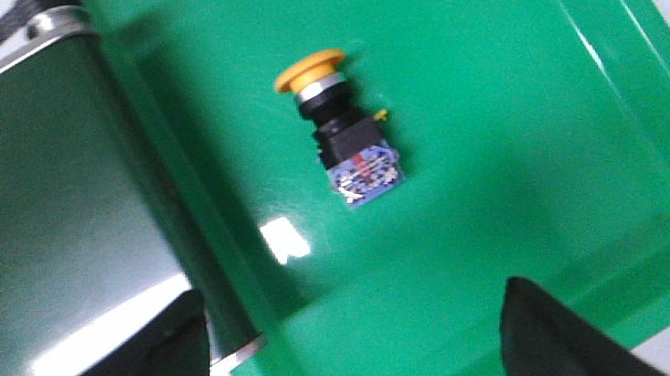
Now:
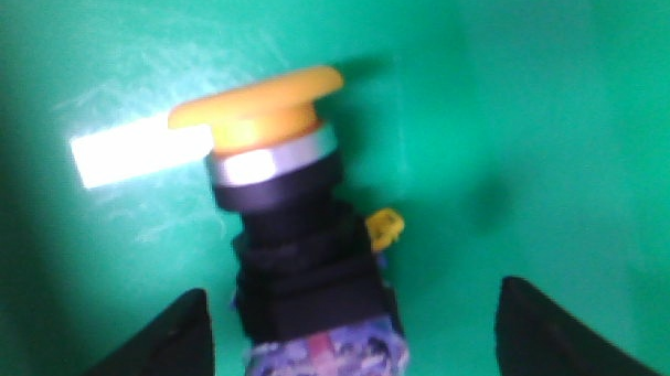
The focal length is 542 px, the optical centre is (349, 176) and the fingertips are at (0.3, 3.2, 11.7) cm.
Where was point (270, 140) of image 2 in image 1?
[317, 78]
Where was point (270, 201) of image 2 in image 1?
[322, 102]
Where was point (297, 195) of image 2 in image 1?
[332, 98]
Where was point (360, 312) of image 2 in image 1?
[371, 138]
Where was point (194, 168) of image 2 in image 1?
[290, 107]
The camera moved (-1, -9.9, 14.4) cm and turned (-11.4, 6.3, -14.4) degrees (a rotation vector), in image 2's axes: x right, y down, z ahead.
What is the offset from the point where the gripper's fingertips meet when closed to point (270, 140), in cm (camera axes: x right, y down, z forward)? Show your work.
Match in image 1: (317, 78)
Lens distortion: small
Corrected for the turn = (317, 78) rotated by (11.4, -6.3, 14.4) degrees = (295, -53)
Disparity in y = -53 - 140 = -193 px
Pixels from centre = -53 - 176 = -229 px
Depth = (focal length * move down - pixels from centre * move ahead) / disparity = (542 * (-9.9) - (-229) * 14.4) / (-193) = (-5365.8 - (-3297.6)) / (-193) = -2068.2 / (-193) = 10.7 cm
Right of the camera = (x - centre x) * depth / focal length = (270 - 349) * 10.7 / 542 = -1.6 cm
Down from the camera = (y - centre y) * depth / focal length = (140 - 176) * 10.7 / 542 = -0.7 cm
Offset = (right, down, depth) - fingertips = (-1.6, -0.7, 10.7) - (0.3, 3.2, 11.7) = (-1.9, -3.9, -1.0) cm
Would the fingertips close on that exact spot? no
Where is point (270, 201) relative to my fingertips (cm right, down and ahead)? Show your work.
Match in image 1: (322, 102)
Lens distortion: small
Corrected for the turn = (322, 102) rotated by (11.4, -6.3, 14.4) degrees = (294, -25)
Disparity in y = -25 - 201 = -226 px
Pixels from centre = -25 - 176 = -201 px
Depth = (focal length * move down - pixels from centre * move ahead) / disparity = (542 * (-9.9) - (-201) * 14.4) / (-226) = (-5365.8 - (-2894.4)) / (-226) = -2471.4 / (-226) = 10.9 cm
Right of the camera = (x - centre x) * depth / focal length = (270 - 349) * 10.9 / 542 = -1.6 cm
Down from the camera = (y - centre y) * depth / focal length = (201 - 176) * 10.9 / 542 = 0.5 cm
Offset = (right, down, depth) - fingertips = (-1.6, 0.5, 10.9) - (0.3, 3.2, 11.7) = (-1.9, -2.7, -0.8) cm
Would the fingertips close on that exact spot? no
